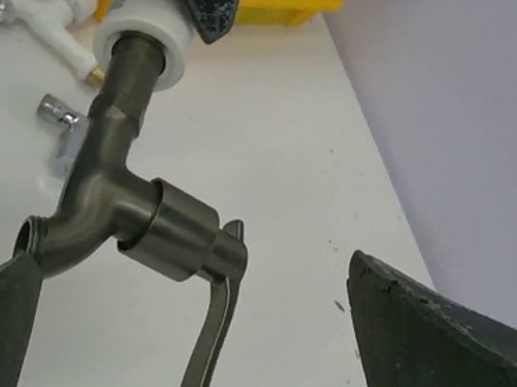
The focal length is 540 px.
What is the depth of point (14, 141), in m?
0.424
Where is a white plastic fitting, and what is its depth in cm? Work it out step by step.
Position in the image: (145, 7)
Edge pixels: (110, 6), (193, 38)
Apparent span = √((193 - 110)² + (38 - 6)²) = 89 px
Real span ≈ 3.3 cm
Depth = focal length · real span / apparent span = 540 · 3.3 / 89 = 20.0 cm
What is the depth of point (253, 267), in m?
0.521
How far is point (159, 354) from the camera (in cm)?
42.5
